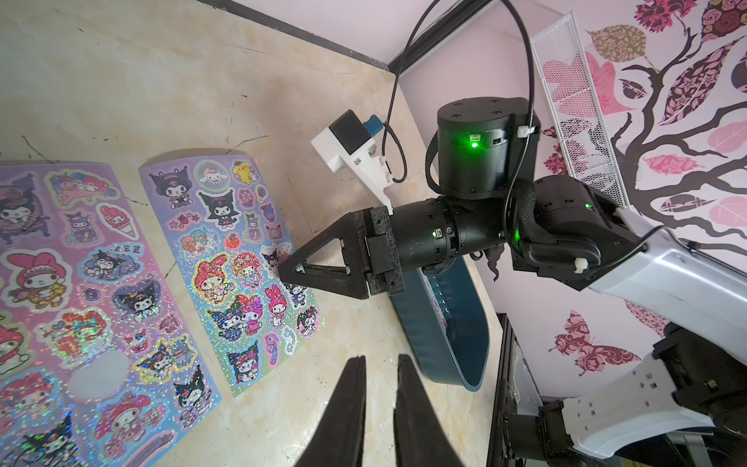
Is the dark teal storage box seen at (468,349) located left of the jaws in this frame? No
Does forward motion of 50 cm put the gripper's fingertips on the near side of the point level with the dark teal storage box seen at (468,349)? No
